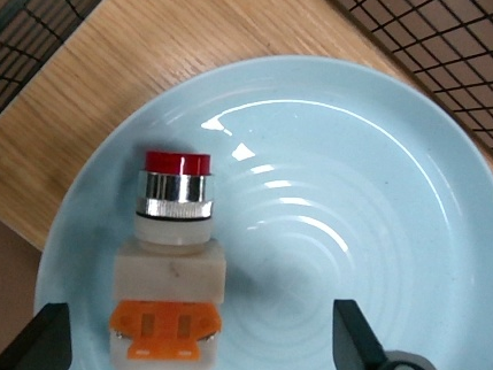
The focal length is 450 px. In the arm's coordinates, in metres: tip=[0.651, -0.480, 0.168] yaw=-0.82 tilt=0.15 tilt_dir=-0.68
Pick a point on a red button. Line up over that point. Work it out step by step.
Red button: pixel (158, 161)
Spot straight below the gripper: (204, 311)
Offset right in the image ~ -0.015 m
Offset up in the image ~ 0.058 m
Image right, in the arm's axes = (cos(yaw), sin(yaw)) = (cos(-0.82), sin(-0.82)) = (0.682, -0.731)
Image up, in the arm's axes = (-sin(yaw), cos(yaw)) = (0.731, 0.682)
Move = offset right * image right + offset up * image up = -0.015 * (0.682, -0.731) + 0.058 * (0.731, 0.682) = (0.032, 0.051) m
Target = tip + move = (0.651, -0.480) + (0.032, 0.051) = (0.683, -0.429) m
Length of the move = sqrt(0.032**2 + 0.051**2) = 0.060 m
Lined up to begin with (within 0.02 m)? 0.060 >= 0.02, so no
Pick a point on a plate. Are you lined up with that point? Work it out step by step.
Plate: pixel (355, 192)
Spot straight below the gripper: (204, 311)
Offset right in the image ~ 0.064 m
Offset up in the image ~ 0.040 m
Image right, in the arm's axes = (cos(yaw), sin(yaw)) = (cos(-0.82), sin(-0.82)) = (0.682, -0.731)
Image up, in the arm's axes = (-sin(yaw), cos(yaw)) = (0.731, 0.682)
Move = offset right * image right + offset up * image up = 0.064 * (0.682, -0.731) + 0.040 * (0.731, 0.682) = (0.073, -0.020) m
Target = tip + move = (0.651, -0.480) + (0.073, -0.020) = (0.724, -0.500) m
Length of the move = sqrt(0.073**2 + (-0.020)**2) = 0.076 m
Lined up (within 0.02 m)? 0.076 >= 0.02, so no
